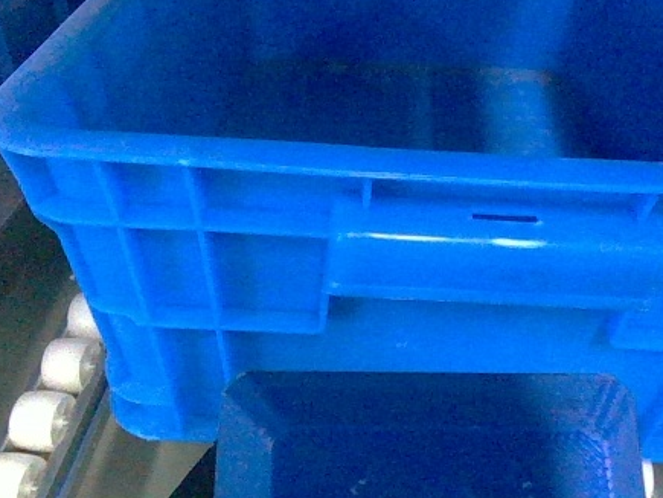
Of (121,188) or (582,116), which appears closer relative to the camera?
(121,188)

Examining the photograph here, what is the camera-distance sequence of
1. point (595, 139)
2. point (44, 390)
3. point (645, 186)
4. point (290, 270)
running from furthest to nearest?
point (595, 139)
point (44, 390)
point (290, 270)
point (645, 186)

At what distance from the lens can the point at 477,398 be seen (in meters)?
0.06

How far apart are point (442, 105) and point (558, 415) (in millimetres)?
503

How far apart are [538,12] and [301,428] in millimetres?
565

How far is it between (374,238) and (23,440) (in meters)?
0.23

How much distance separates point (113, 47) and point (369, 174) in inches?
5.97

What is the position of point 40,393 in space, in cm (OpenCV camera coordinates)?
(-15.0, 7.5, 31.6)

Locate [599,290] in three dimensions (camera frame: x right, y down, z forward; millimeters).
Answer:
(82, 13, 184)

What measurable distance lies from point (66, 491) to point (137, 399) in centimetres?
8.2

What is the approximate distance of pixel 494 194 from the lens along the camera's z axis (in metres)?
0.18

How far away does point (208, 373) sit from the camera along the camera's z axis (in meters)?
0.25

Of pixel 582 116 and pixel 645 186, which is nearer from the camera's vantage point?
pixel 645 186

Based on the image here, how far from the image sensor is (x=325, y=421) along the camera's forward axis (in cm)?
6.1

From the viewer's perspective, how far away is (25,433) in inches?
11.87

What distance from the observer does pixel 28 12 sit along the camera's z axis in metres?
0.49

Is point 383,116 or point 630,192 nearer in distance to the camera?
point 630,192

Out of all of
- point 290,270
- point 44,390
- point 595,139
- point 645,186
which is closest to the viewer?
point 645,186

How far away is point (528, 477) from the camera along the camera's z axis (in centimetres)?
5.9

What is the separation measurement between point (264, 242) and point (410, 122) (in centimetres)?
35.0

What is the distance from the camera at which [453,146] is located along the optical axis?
0.50 metres

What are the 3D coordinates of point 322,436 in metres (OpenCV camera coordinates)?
(-0.001, 0.019, 0.060)

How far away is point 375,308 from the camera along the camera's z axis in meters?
0.21
